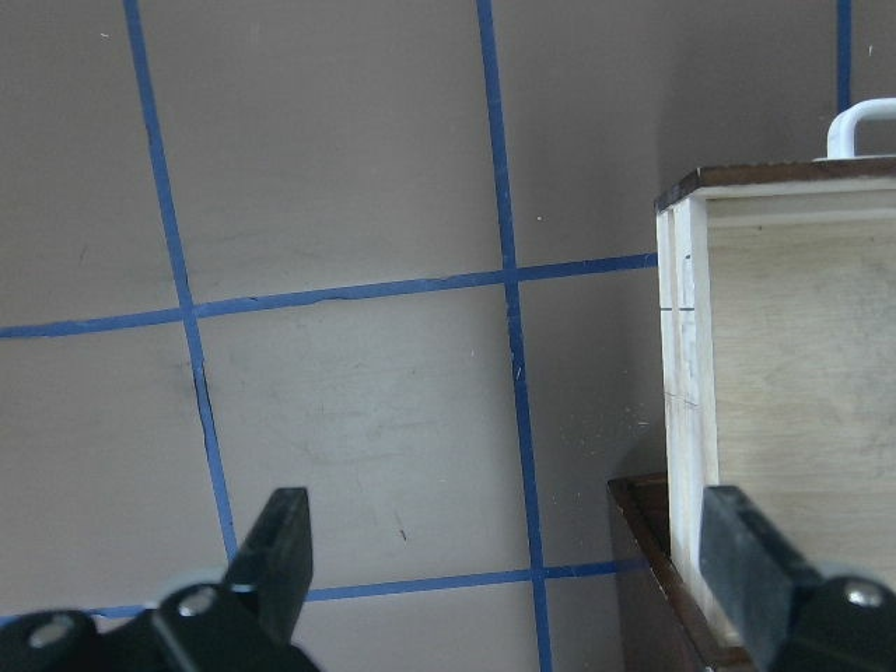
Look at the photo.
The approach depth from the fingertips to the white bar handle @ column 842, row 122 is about 20 cm.
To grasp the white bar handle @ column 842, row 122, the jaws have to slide right.
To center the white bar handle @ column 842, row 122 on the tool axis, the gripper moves 17 cm right and 11 cm up.
